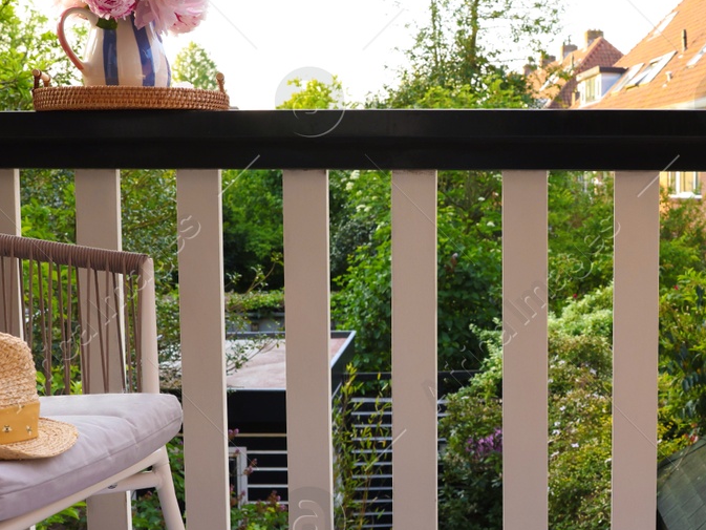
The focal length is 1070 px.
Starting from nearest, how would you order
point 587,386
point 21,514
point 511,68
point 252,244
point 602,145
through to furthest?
point 21,514 < point 602,145 < point 252,244 < point 587,386 < point 511,68

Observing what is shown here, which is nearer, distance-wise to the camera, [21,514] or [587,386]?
[21,514]

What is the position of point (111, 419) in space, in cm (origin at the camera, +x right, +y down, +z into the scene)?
(-31, 20, 147)

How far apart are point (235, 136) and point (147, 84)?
240 millimetres

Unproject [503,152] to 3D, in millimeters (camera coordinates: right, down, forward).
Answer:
(246, -183, 1740)

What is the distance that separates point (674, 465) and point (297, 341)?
3.53 metres

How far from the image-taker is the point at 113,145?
1.89 metres

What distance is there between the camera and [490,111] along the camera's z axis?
5.73 ft

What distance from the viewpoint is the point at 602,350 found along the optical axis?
6907mm

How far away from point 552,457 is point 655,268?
15.2 ft

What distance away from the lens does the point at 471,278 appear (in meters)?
8.58

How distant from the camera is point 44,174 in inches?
195

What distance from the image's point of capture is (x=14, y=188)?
202 centimetres

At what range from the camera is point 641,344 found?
1746 millimetres

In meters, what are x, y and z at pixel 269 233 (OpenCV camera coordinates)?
(-0.33, -0.13, 4.52)

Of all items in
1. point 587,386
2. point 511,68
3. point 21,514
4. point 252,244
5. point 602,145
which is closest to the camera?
point 21,514

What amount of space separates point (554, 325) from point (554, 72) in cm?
288

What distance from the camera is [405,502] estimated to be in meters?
1.86

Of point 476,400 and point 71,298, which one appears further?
point 476,400

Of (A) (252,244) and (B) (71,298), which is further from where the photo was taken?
(A) (252,244)

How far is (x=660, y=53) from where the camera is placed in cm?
1925

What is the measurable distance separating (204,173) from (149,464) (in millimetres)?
556

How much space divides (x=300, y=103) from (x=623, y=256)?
5.65m
